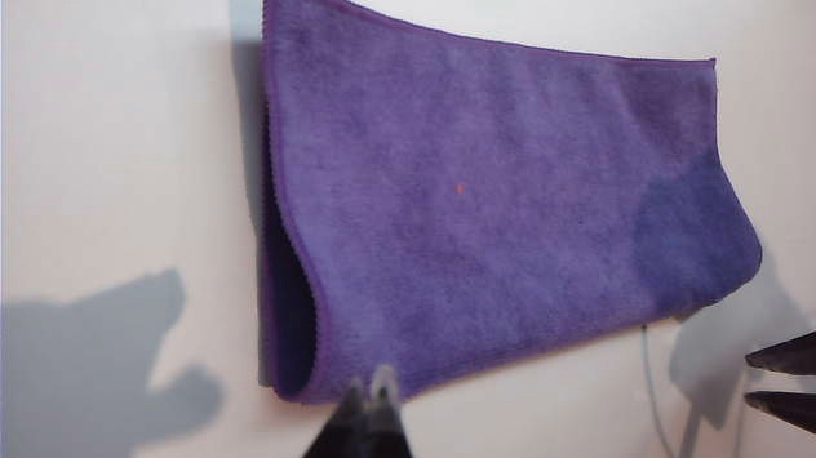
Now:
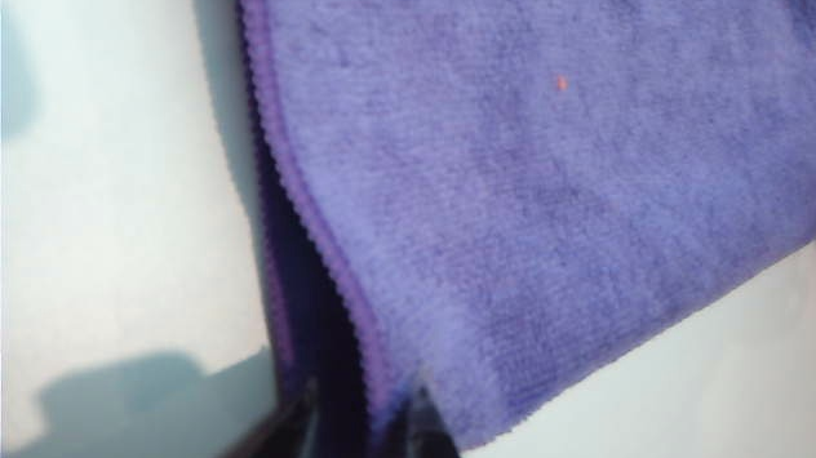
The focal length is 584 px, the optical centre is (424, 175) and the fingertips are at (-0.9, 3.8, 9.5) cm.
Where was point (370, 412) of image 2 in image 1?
[316, 364]
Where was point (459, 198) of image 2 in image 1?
[383, 251]
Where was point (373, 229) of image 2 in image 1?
[331, 258]
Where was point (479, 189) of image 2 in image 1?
[396, 247]
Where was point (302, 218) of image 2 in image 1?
[292, 243]
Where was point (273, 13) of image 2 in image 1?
[284, 140]
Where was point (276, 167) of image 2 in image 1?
[281, 216]
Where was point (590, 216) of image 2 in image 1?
[473, 273]
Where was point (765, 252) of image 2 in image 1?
[611, 315]
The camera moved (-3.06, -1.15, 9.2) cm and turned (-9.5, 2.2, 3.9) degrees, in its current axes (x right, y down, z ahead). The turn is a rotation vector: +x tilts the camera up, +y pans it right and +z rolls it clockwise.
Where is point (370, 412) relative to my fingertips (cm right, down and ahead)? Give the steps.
Match in image 1: (316, 364)
Lens distortion: small
Corrected for the turn = (316, 364) rotated by (9.5, -2.2, -3.9) degrees = (307, 270)
Parallax in y = 270 - 412 = -142 px
Pixels from centre = 270 - 175 = 95 px
Depth = (focal length × move down - pixels from centre × move ahead) / parallax = (584 × (-1.15) - 95 × 9.2) / (-142) = (-671.6 - 874) / (-142) = -1545.6 / (-142) = 10.9 cm
Right of the camera = (x - centre x) × depth / focal length = (370 - 424) × 10.9 / 584 = -1.0 cm
Down from the camera = (y - centre y) × depth / focal length = (412 - 175) × 10.9 / 584 = 4.4 cm
Offset = (right, down, depth) - fingertips = (-1.0, 4.4, 10.9) - (-0.9, 3.8, 9.5) = (-0.1, 0.6, 1.4) cm
Is that point where the fingertips would close? maybe
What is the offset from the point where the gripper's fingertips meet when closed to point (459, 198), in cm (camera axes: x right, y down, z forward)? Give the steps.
Match in image 1: (383, 251)
Lens distortion: small
Corrected for the turn = (383, 251) rotated by (9.5, -2.2, -3.9) degrees = (363, 157)
Parallax in x = 363 - 459 = -96 px
Pixels from centre = 363 - 424 = -61 px
Depth = (focal length × move right - pixels from centre × move ahead) / parallax = (584 × (-3.06) - (-61) × 9.2) / (-96) = (-1787.04 - (-561.2)) / (-96) = -1225.84 / (-96) = 12.8 cm
Right of the camera = (x - centre x) × depth / focal length = (459 - 424) × 12.8 / 584 = 0.8 cm
Down from the camera = (y - centre y) × depth / focal length = (198 - 175) × 12.8 / 584 = 0.5 cm
Offset = (right, down, depth) - fingertips = (0.8, 0.5, 12.8) - (-0.9, 3.8, 9.5) = (1.7, -3.3, 3.3) cm
Is that point where the fingertips would close? no
